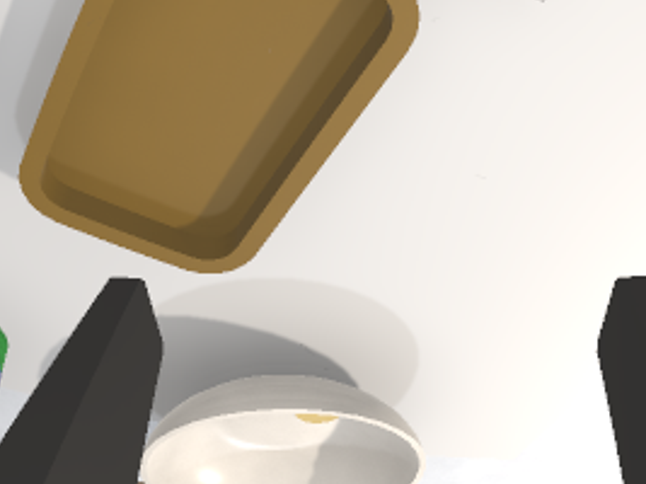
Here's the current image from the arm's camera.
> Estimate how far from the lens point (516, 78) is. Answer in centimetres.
Point (516, 78) sits about 20.6 centimetres away.
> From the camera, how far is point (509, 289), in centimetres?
It's 28.0 centimetres away.
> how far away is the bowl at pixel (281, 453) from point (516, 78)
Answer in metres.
0.236 metres
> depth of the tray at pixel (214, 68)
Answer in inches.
It's 7.7 inches away.
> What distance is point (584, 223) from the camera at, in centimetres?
It's roughly 25.6 centimetres from the lens.
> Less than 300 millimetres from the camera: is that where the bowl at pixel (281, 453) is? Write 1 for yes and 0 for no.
0
